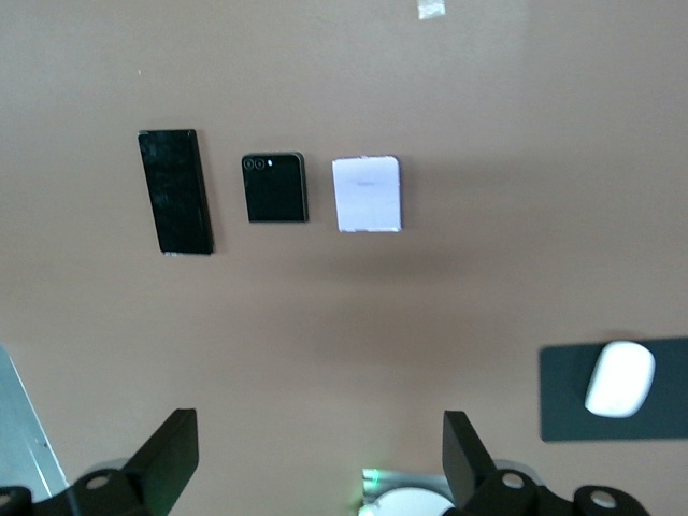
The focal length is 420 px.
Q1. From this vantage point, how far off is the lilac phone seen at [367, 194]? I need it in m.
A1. Depth: 0.481 m.

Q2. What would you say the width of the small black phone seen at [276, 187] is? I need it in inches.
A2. About 3.0 in.

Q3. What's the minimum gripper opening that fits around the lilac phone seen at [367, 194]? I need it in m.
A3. Close to 0.077 m.

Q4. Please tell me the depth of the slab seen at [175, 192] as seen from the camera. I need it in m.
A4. About 0.515 m from the camera.

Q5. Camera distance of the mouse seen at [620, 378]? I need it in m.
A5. About 0.515 m from the camera.

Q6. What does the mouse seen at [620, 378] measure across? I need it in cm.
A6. Around 6.8 cm across.

